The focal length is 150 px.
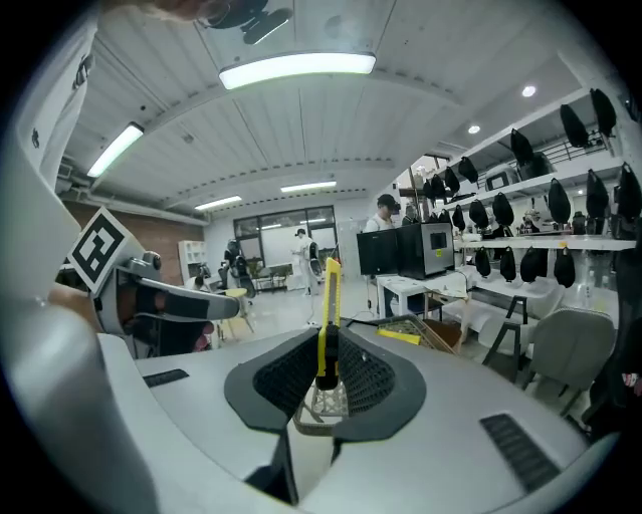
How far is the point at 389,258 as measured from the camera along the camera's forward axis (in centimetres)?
141.8

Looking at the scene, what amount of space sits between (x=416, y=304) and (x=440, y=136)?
2512 mm

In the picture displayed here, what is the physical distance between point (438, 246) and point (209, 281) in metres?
4.886

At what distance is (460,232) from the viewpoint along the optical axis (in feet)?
3.790

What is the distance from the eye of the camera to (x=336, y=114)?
5.021 feet

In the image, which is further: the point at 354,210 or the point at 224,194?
the point at 354,210

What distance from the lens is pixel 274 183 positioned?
3369mm

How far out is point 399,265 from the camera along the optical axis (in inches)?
53.60

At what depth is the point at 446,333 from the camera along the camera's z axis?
2.824 ft

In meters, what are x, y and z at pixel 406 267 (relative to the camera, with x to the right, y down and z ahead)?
(0.772, 0.098, 1.260)

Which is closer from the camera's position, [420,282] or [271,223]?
[420,282]

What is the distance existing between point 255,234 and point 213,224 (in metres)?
1.578

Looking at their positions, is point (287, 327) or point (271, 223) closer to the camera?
point (287, 327)

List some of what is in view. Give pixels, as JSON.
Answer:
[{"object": "cutter knife", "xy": [329, 305]}]

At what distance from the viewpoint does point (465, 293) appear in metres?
0.838

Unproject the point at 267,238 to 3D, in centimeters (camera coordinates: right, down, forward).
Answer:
(-169.8, -58.9, 469.1)

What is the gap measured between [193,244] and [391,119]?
5436 millimetres

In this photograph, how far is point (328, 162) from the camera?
107.84 inches
